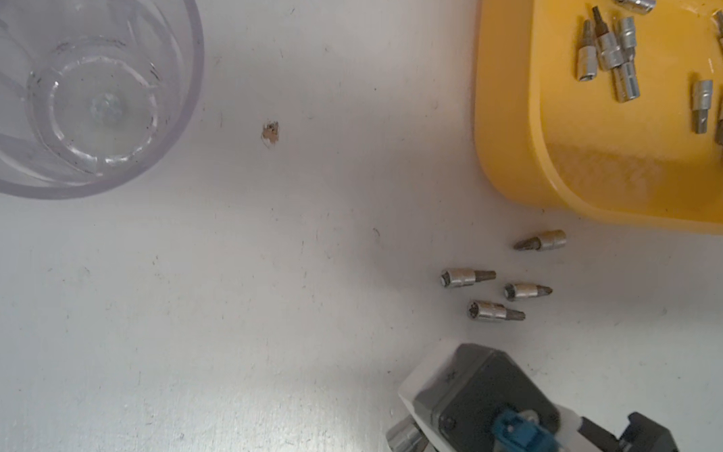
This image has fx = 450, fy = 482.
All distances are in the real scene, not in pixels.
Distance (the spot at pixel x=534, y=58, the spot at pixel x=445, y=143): 6.5cm
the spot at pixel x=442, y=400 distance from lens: 16.5cm
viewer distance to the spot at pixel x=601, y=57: 31.2cm
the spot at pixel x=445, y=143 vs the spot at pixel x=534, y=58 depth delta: 4.9cm
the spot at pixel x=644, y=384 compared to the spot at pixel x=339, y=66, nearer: the spot at pixel x=339, y=66
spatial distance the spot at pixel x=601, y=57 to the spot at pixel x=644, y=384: 21.3cm
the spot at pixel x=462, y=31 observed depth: 27.4cm
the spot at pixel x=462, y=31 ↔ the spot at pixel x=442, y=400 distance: 19.8cm
